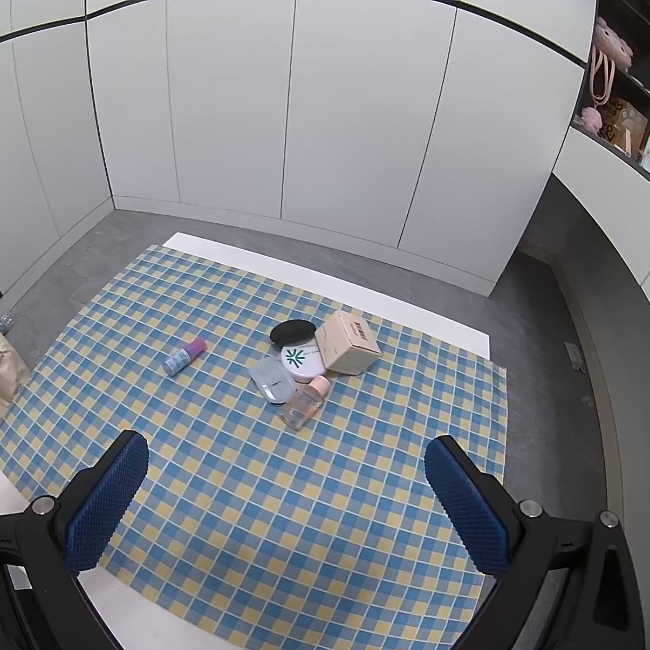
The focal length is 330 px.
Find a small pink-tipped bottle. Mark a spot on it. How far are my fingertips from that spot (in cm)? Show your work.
Where the fingertips would meet: pixel (286, 432), depth ~ 12.9 cm
Small pink-tipped bottle: pixel (307, 400), depth ~ 34.0 cm
Ahead = object depth - fingertip depth = 34.0 - 12.9 = 21.1 cm
Right of the fingertips ~ 2.3 cm
Down from the fingertips ~ 2.6 cm
Total distance = sqrt(ahead**2 + right**2 + down**2) = sqrt(21.1**2 + 2.3**2 + 2.6**2) = 21.4 cm
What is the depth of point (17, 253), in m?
0.971
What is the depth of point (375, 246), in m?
1.219
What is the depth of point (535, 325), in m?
1.114
